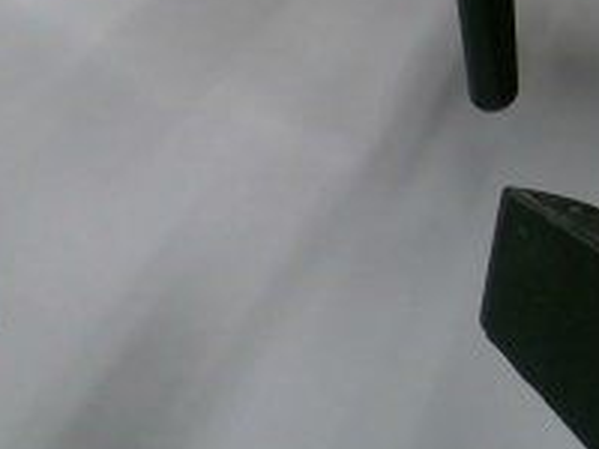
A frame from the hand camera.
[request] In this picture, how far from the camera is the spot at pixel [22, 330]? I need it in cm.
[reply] 15.4 centimeters.
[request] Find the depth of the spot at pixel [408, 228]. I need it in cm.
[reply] 20.9 centimeters.
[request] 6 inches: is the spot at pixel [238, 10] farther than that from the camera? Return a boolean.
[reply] True
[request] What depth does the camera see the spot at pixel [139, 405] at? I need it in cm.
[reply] 15.4 centimeters.
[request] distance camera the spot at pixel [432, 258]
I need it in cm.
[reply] 20.6 centimeters.
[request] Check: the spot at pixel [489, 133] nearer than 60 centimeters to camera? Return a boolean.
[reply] True
